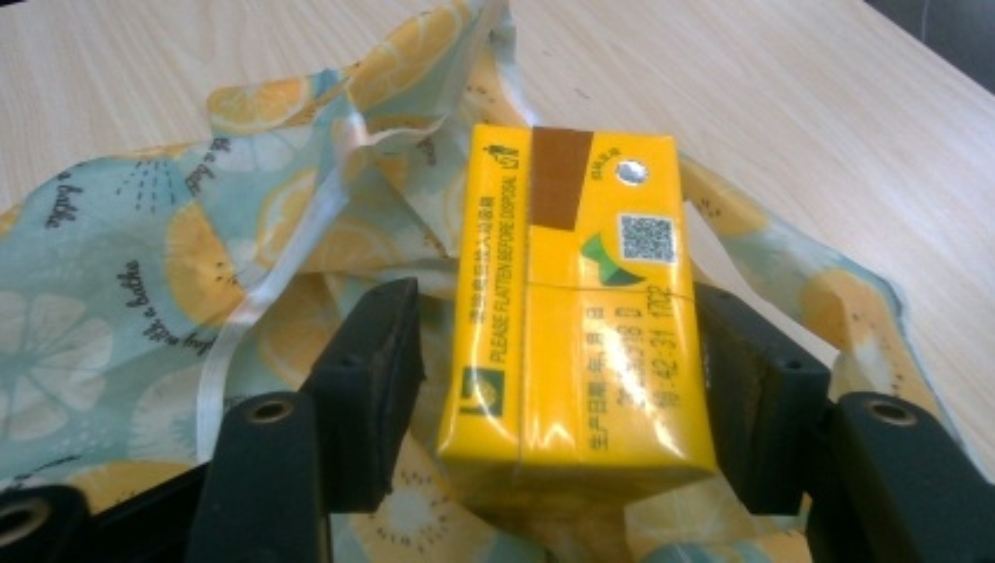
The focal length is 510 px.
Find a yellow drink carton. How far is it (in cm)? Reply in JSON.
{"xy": [576, 432], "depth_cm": 7.2}
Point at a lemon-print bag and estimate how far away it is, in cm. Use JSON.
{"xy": [195, 254], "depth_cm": 15.8}
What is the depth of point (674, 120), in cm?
26.0
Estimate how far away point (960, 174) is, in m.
0.25
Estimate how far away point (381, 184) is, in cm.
17.1
